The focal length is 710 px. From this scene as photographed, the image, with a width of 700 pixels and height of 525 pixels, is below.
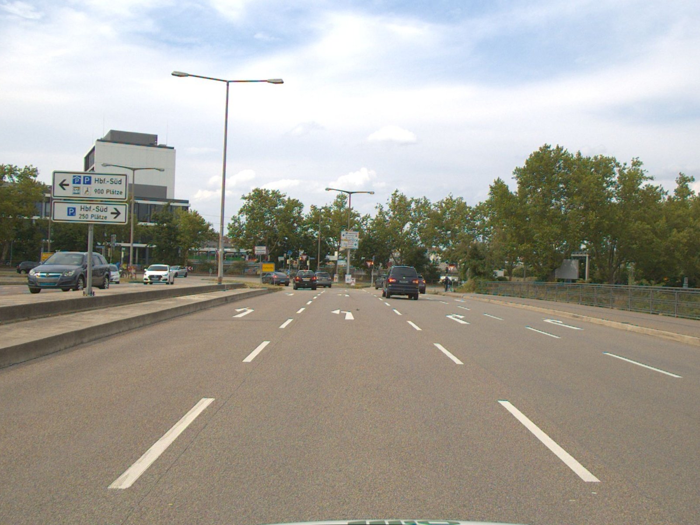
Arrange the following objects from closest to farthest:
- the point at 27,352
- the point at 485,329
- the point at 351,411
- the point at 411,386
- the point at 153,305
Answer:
the point at 351,411, the point at 411,386, the point at 27,352, the point at 485,329, the point at 153,305

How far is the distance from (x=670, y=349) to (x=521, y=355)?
439 centimetres

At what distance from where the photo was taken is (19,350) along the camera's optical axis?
405 inches

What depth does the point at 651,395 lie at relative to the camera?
8.95m

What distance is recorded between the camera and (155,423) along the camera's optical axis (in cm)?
661

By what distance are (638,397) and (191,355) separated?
22.2 feet

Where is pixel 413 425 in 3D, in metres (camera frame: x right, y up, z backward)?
(0.60, -1.48, -6.74)

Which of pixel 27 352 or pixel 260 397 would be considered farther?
pixel 27 352

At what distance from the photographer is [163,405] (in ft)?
24.5

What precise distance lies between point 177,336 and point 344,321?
552cm

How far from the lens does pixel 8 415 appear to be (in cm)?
688

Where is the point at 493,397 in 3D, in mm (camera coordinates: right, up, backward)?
(1710, -1526, -8366)

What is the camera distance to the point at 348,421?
6.89 meters

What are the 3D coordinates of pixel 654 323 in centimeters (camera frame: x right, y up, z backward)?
(892, -171, -2052)

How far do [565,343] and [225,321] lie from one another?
27.1ft

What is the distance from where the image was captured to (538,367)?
36.1 ft

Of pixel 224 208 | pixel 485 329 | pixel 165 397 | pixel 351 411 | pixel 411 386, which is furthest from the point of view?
pixel 224 208

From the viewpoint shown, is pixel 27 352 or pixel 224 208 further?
pixel 224 208

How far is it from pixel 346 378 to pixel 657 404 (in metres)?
3.83

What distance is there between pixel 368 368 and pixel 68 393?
407 centimetres

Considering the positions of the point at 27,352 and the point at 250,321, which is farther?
the point at 250,321

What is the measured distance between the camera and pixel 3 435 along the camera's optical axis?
6.18 metres

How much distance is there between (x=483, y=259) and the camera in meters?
65.5
